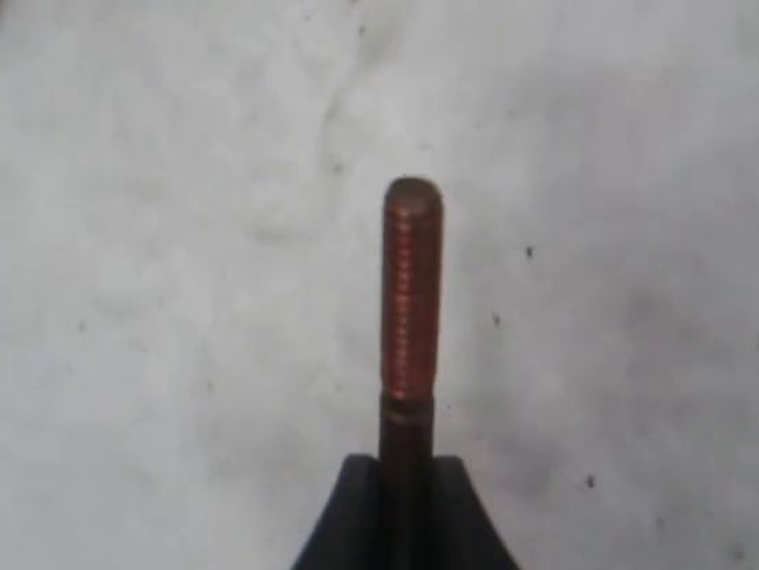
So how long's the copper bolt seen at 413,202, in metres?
0.032

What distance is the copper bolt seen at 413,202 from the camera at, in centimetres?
8.8

